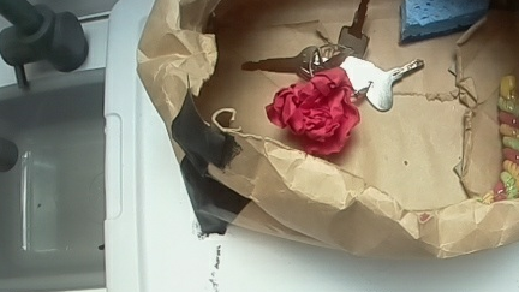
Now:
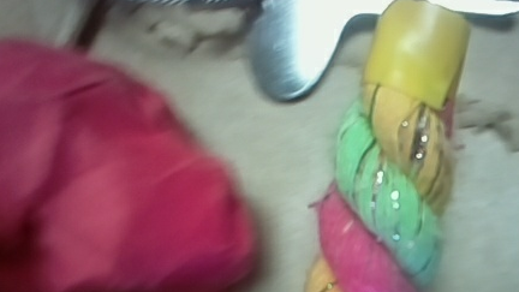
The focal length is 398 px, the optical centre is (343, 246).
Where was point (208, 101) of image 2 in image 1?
[360, 112]
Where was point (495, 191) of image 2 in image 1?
[440, 112]
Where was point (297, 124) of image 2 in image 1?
[386, 111]
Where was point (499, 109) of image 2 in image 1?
[434, 92]
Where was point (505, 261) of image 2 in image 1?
[448, 127]
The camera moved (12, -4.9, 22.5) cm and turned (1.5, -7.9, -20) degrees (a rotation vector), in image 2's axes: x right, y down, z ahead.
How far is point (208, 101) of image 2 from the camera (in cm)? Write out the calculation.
Match in image 1: (360, 112)
Lens distortion: small
Without the rotation = (360, 112) rotated by (-1.5, 7.9, 20) degrees = (458, 144)
Parallax in x = 458 - 208 = 250 px
Pixels from centre = 458 - 343 = 115 px
Depth = (focal length * move right - pixels from centre * move ahead) / parallax = (398 * 12 - 115 * 22.5) / 250 = (4776 - 2587.5) / 250 = 2188.5 / 250 = 8.8 cm
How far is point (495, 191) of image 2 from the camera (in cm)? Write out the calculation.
Match in image 1: (440, 112)
Lens distortion: small
Without the rotation = (440, 112) rotated by (-1.5, 7.9, 20) degrees = (539, 169)
Parallax in x = 539 - 495 = 44 px
Pixels from centre = 539 - 343 = 196 px
Depth = (focal length * move right - pixels from centre * move ahead) / parallax = (398 * 12 - 196 * 22.5) / 44 = (4776 - 4410) / 44 = 366 / 44 = 8.3 cm
